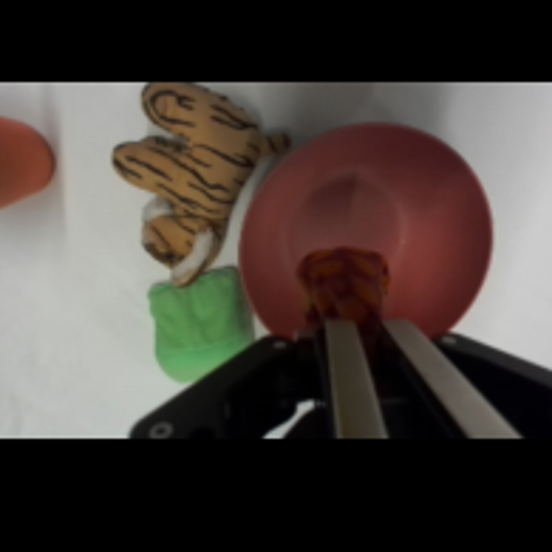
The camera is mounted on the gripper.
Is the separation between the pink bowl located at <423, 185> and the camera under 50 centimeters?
yes
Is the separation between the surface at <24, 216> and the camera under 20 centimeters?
no
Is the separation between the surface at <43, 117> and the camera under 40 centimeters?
yes
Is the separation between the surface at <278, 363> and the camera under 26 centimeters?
yes
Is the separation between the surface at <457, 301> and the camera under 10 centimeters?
no
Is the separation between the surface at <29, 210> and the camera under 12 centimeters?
no
